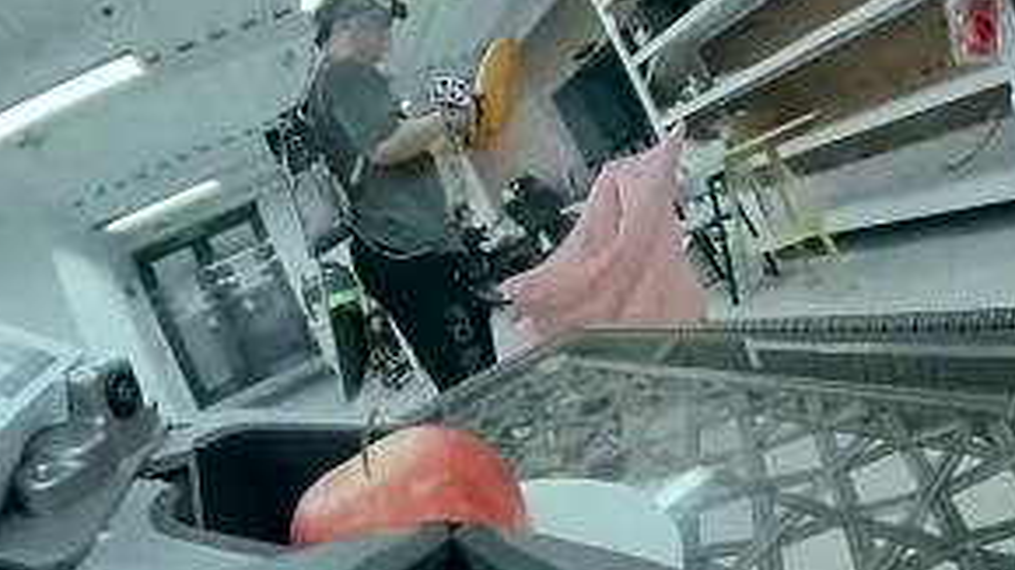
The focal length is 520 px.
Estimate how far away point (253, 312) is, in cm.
512.3
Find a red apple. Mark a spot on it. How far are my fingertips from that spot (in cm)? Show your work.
Where the fingertips would meet: at (420, 515), depth ~ 10.7 cm
Red apple: at (418, 477), depth ~ 15.0 cm
Ahead = object depth - fingertip depth = 15.0 - 10.7 = 4.3 cm
Right of the fingertips ~ -0.3 cm
Down from the fingertips ~ 0.9 cm
Straight-line distance = sqrt(ahead**2 + right**2 + down**2) = sqrt(4.3**2 + (-0.3)**2 + 0.9**2) = 4.4 cm
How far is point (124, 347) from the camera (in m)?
4.762
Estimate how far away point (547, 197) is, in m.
4.752
